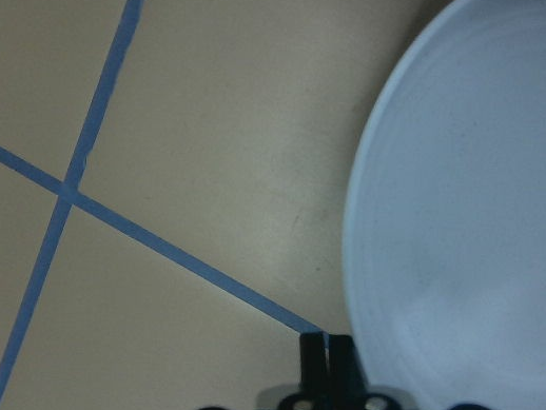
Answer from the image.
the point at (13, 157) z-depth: 303 mm
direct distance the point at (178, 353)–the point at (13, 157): 160 mm
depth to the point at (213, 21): 250 mm
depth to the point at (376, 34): 235 mm
